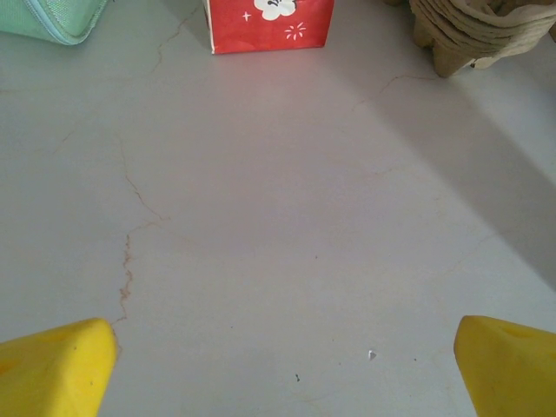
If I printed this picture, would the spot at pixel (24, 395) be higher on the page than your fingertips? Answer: no
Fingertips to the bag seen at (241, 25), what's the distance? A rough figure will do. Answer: 28 centimeters
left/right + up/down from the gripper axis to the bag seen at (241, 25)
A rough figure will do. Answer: 3 centimeters left; 9 centimeters up
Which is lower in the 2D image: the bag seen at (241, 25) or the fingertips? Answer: the fingertips
